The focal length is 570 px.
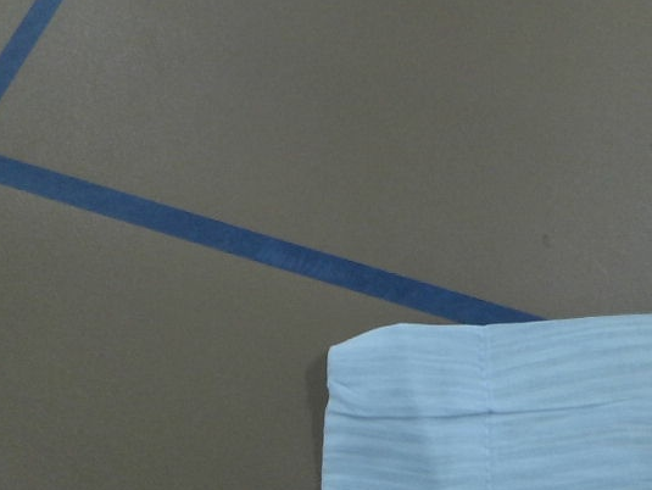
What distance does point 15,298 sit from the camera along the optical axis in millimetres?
179

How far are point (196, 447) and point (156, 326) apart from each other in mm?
40

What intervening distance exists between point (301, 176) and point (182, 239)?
0.047m

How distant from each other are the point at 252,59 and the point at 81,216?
0.087 metres

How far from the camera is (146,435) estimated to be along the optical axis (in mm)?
164

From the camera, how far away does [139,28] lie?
22.3 cm

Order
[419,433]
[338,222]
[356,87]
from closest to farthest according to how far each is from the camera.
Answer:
[419,433] → [338,222] → [356,87]

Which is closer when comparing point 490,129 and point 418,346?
point 418,346

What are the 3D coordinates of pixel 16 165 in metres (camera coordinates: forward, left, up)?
(0.197, 0.108, 0.028)

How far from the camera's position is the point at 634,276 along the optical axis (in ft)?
0.618

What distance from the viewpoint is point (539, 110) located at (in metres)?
0.213

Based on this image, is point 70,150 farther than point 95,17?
No

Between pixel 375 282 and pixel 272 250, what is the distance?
0.117 ft

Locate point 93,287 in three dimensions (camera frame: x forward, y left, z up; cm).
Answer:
(18.1, 7.5, -1.4)

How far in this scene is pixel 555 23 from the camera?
0.755 feet

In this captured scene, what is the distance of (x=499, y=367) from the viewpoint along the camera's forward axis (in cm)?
17.3

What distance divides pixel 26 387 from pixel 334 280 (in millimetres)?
100

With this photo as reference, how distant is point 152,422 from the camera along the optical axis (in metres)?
0.166

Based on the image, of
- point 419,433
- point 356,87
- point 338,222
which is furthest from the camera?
point 356,87

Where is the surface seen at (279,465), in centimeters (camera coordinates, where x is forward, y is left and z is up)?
(16.2, 1.3, -6.4)

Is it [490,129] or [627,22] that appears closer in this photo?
[490,129]

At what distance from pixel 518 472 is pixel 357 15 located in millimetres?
176

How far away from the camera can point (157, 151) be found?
0.201 meters
